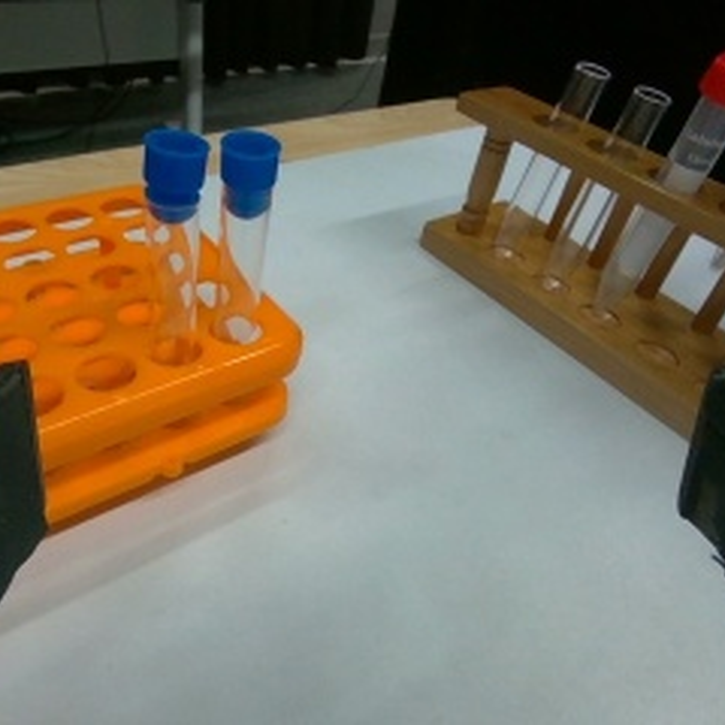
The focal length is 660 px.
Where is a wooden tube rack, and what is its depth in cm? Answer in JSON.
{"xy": [657, 345], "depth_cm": 29.7}
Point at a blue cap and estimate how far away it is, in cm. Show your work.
Location: (252, 149)
Edges: (250, 131), (250, 215)
Apparent size = 215 - 131 = 84 px
Real size ≈ 2.3 cm
Distance from the camera = focal length × real size / apparent size = 660 × 2.3 / 84 = 18.1 cm
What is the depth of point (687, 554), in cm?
22.9
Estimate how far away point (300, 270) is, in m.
0.34
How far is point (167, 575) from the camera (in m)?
0.20
